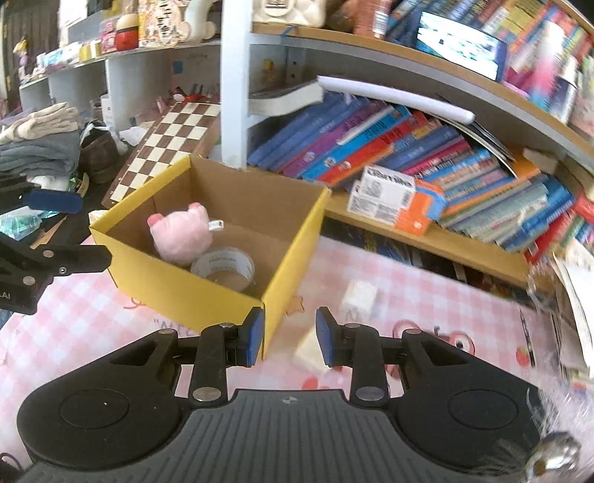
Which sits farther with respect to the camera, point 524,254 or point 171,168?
point 524,254

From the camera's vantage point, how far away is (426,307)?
0.38 m

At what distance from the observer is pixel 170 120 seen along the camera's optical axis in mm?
486

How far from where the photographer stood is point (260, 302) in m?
0.23

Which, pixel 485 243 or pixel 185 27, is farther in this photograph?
pixel 485 243

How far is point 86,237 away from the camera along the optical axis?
1.377 ft

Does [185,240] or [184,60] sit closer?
[185,240]

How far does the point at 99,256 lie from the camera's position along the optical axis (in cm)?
14.6

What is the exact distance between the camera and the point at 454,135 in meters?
0.37

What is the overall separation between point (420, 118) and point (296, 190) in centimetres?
24.2

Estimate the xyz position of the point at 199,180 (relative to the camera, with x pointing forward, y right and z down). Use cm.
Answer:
(44.4, -14.9, -11.3)

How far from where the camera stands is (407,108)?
1.258ft

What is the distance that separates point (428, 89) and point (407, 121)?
185 millimetres

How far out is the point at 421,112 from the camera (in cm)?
37.4

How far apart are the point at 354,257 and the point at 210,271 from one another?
230 mm

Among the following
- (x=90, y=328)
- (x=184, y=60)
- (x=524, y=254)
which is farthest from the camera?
(x=184, y=60)

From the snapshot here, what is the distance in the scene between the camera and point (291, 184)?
0.39 m

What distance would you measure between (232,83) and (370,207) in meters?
0.30

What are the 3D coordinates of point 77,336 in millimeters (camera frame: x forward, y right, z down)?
(284, -286, 122)

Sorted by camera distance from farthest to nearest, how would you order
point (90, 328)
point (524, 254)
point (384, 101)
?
point (524, 254), point (384, 101), point (90, 328)

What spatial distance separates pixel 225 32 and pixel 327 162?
11.43 inches

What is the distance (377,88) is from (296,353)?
0.33 m

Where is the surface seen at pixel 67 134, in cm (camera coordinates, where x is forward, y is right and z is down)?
(39.0, -44.2, -22.6)
